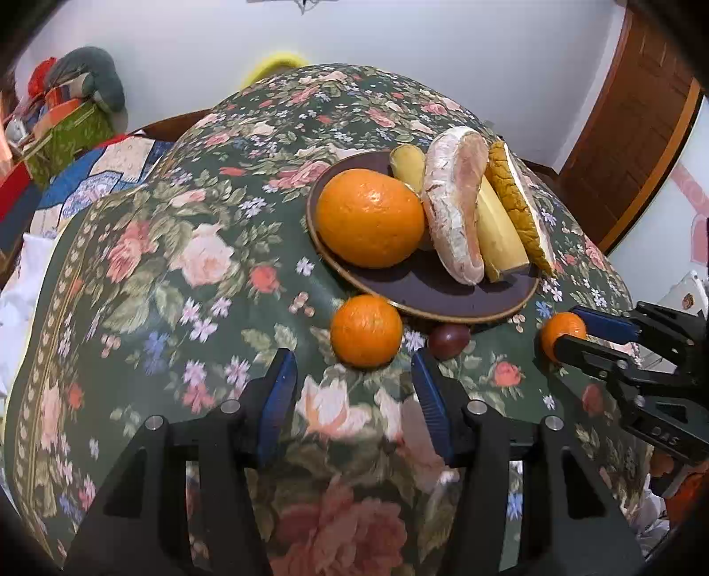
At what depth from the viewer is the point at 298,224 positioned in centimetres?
18.5

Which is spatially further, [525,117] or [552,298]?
[525,117]

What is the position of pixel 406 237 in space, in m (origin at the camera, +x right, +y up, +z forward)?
(0.028, 0.026, 0.147)

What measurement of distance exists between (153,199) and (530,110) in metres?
2.082

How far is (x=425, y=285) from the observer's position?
178 mm

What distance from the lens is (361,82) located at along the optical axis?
0.420 meters

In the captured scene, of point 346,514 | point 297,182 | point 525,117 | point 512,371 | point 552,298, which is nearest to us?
point 346,514

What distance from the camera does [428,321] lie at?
6.48 inches

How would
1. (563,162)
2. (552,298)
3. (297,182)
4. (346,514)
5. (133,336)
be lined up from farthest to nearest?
(563,162) > (297,182) > (552,298) > (133,336) > (346,514)

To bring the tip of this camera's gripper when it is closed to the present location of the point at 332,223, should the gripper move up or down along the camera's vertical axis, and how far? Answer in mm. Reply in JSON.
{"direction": "up", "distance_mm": 68}

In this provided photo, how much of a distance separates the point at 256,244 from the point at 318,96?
0.325 meters

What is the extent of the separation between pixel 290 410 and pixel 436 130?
17.38 inches

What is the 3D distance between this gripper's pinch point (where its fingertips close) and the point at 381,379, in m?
0.022

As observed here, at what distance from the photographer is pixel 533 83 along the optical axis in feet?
3.579

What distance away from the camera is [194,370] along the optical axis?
11.6 cm

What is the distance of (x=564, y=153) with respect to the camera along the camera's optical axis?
5.032ft

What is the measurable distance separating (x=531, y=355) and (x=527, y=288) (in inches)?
1.92

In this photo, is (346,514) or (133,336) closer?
(346,514)

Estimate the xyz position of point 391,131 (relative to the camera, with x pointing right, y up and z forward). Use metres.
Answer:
(0.052, 0.219, 0.341)

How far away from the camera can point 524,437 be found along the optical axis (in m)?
0.061

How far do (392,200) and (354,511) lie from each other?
6.06 inches

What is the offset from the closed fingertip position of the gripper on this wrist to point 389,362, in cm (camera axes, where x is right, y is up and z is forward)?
(1.9, -0.7, 1.4)

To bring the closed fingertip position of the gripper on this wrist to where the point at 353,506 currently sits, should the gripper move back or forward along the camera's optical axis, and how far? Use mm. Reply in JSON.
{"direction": "back", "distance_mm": 40}

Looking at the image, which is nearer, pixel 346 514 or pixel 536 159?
pixel 346 514

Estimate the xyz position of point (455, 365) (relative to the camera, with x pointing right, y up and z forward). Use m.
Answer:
(0.059, -0.047, 0.147)

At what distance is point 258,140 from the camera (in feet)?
0.999

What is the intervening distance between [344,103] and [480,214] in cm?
33.8
